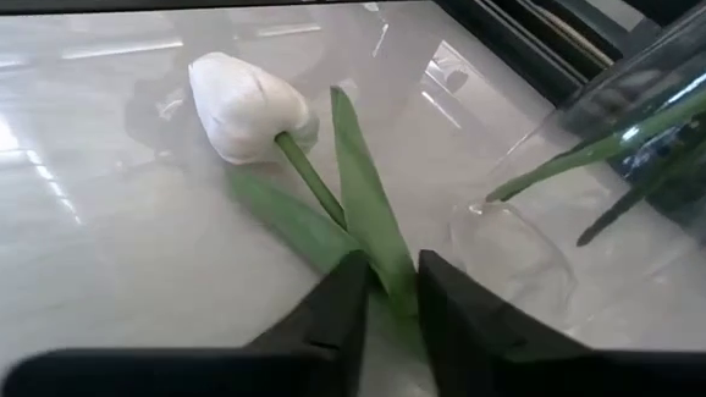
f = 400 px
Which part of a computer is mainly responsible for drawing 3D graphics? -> The graphics card (GPU)
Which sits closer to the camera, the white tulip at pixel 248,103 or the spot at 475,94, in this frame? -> the white tulip at pixel 248,103
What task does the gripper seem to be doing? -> It seems to be picking up or placing a white flower near a glass container.
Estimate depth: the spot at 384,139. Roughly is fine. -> 17 centimeters
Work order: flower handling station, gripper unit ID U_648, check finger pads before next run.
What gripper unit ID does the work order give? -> U_648
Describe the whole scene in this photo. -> A white tulip with green leaves lies on a shiny, pale surface, with dark gripper fingers close around its lower part. On the right, a clear glass container lies tilted or on its side, with green stems visible inside it. Dark edges run along the top of the view.
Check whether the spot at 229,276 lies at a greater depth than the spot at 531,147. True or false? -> false
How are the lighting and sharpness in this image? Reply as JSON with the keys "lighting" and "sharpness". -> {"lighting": "bright reflections on the shiny surface", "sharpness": "somewhat soft and blurry"}
